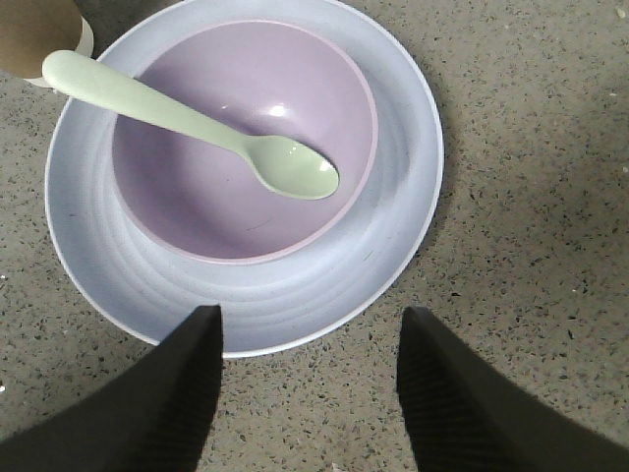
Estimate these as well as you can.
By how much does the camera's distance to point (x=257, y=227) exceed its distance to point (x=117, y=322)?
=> roughly 3.6cm
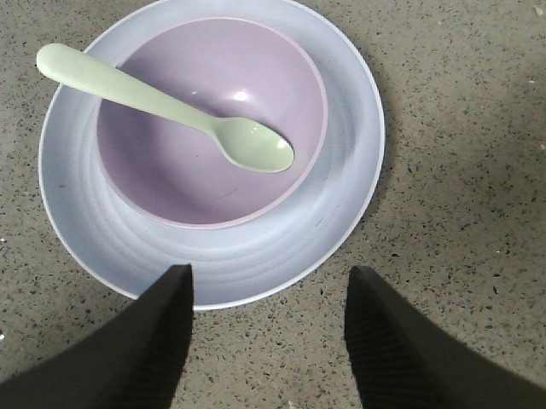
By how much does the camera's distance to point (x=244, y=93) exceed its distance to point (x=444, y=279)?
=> roughly 4.6cm
